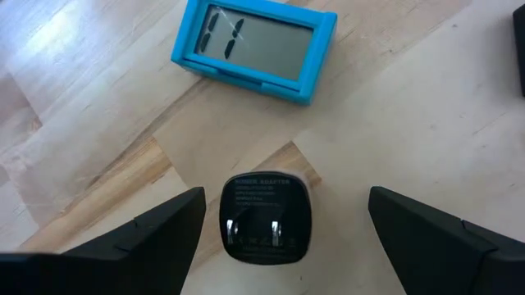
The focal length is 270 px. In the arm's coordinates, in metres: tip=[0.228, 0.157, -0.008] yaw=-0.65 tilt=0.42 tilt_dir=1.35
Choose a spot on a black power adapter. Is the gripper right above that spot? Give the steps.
Black power adapter: pixel (267, 216)
Where the gripper would land: (289, 196)
Offset right in the image ≈ -0.004 m
Offset up in the image ≈ -0.002 m
Image right, in the arm's axes = (cos(yaw), sin(yaw)) = (cos(-0.65), sin(-0.65)) = (0.796, -0.605)
Image up, in the arm's axes = (-sin(yaw), cos(yaw)) = (0.605, 0.796)
Move = offset right · image right + offset up · image up = -0.004 · (0.796, -0.605) + (-0.002) · (0.605, 0.796) = (-0.004, 0.001) m
Goal = tip + move = (0.228, 0.157) + (-0.004, 0.001) = (0.224, 0.158) m
Length of the move = √((-0.004)² + 0.001²) = 0.004 m
Lined up (within 0.02 m)? 0.004 < 0.02, so yes
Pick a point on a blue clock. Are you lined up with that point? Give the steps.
Blue clock: pixel (255, 41)
Where the gripper would land: (289, 196)
Offset right in the image ≈ -0.012 m
Offset up in the image ≈ 0.062 m
Image right, in the arm's axes = (cos(yaw), sin(yaw)) = (cos(-0.65), sin(-0.65)) = (0.796, -0.605)
Image up, in the arm's axes = (-sin(yaw), cos(yaw)) = (0.605, 0.796)
Move = offset right · image right + offset up · image up = -0.012 · (0.796, -0.605) + 0.062 · (0.605, 0.796) = (0.028, 0.057) m
Goal = tip + move = (0.228, 0.157) + (0.028, 0.057) = (0.256, 0.214) m
Length of the move = √(0.028² + 0.057²) = 0.064 m
Lined up (within 0.02 m)? 0.064 ≥ 0.02, so no
